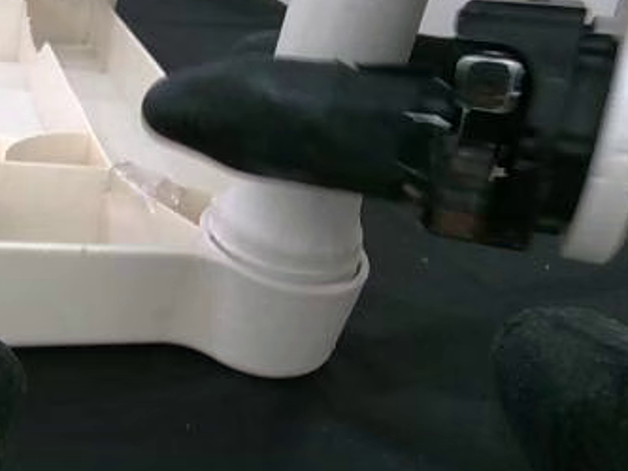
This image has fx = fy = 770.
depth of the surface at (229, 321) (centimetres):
24.7
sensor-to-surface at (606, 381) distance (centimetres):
8.5
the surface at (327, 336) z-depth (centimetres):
25.9
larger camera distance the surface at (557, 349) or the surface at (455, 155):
surface at (455, 155)
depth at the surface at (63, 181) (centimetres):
24.9
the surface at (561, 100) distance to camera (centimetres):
17.9
